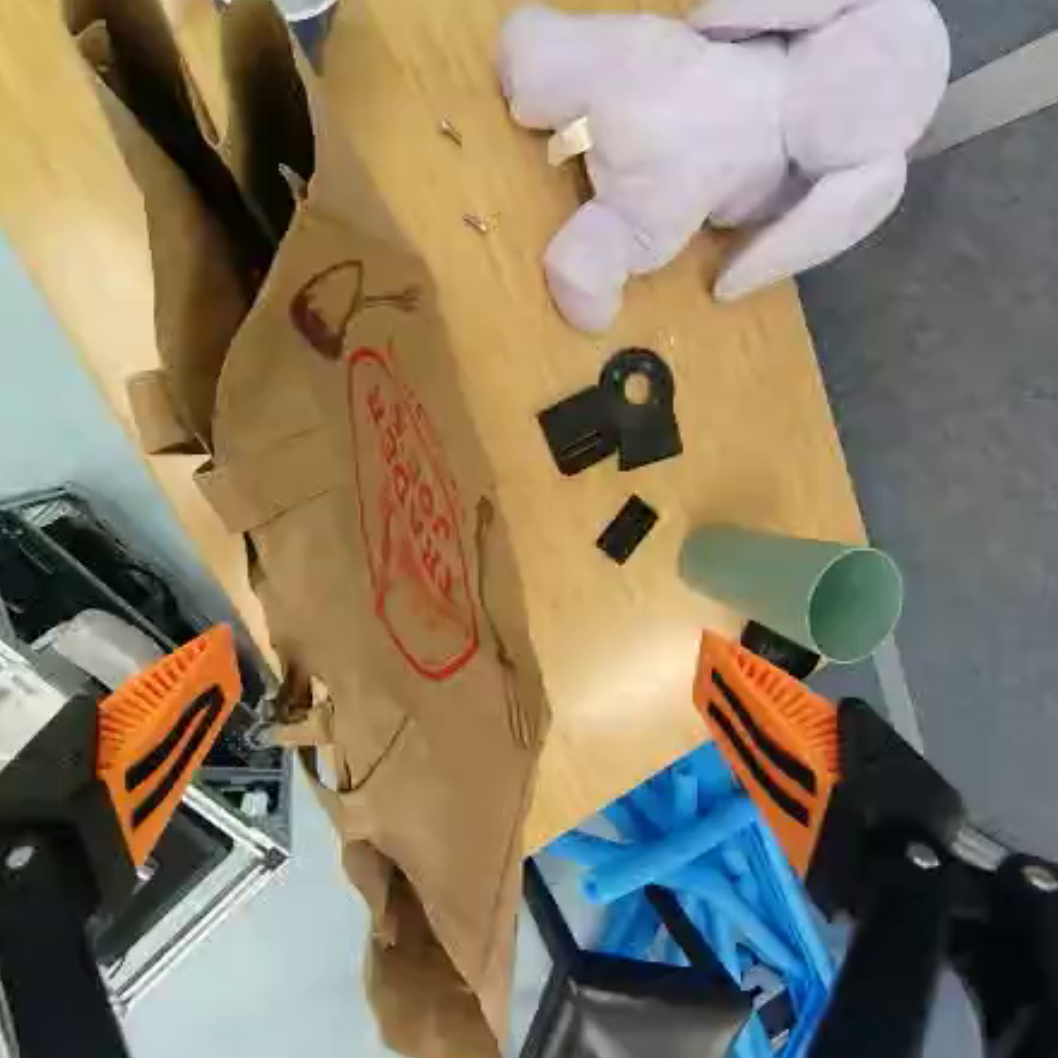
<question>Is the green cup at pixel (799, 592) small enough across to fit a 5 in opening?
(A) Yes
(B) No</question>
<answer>A</answer>
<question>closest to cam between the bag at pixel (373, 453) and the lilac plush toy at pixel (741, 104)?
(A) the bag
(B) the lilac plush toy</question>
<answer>A</answer>
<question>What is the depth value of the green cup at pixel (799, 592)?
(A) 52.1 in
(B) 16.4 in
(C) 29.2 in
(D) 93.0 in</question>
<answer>B</answer>
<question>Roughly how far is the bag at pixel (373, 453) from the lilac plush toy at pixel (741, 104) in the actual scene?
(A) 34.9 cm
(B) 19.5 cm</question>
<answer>A</answer>
